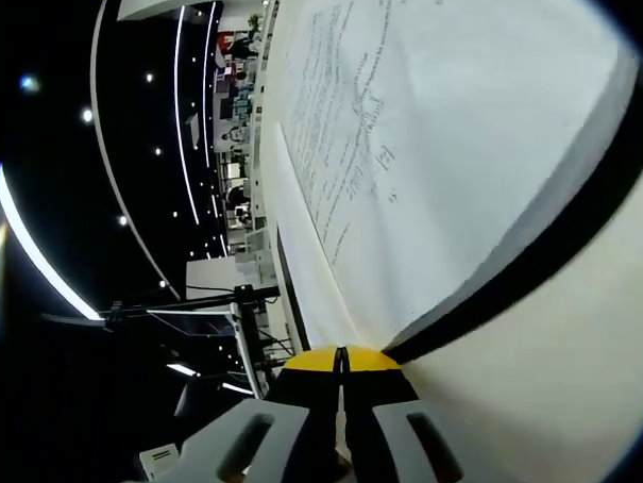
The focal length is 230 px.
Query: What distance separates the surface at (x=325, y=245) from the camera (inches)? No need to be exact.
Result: 5 inches
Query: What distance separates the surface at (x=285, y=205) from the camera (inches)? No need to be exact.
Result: 12 inches
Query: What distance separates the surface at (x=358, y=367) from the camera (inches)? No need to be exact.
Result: 3 inches
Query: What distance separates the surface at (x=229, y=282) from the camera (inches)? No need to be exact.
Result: 168 inches
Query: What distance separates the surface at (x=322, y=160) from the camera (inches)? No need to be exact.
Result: 5 inches
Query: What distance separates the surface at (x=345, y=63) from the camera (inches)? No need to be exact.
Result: 3 inches
